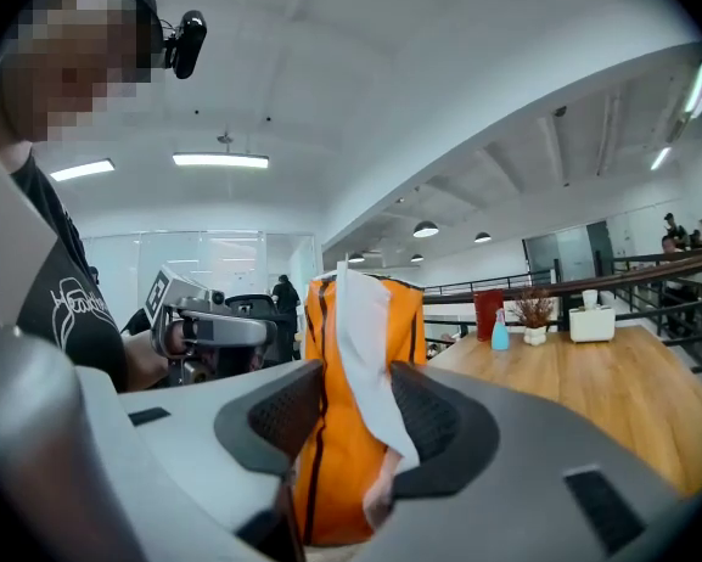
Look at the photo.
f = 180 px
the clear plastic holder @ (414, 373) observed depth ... No clear plastic holder in this image.
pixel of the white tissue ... (370, 350)
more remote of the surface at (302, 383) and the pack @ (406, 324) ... The pack @ (406, 324).
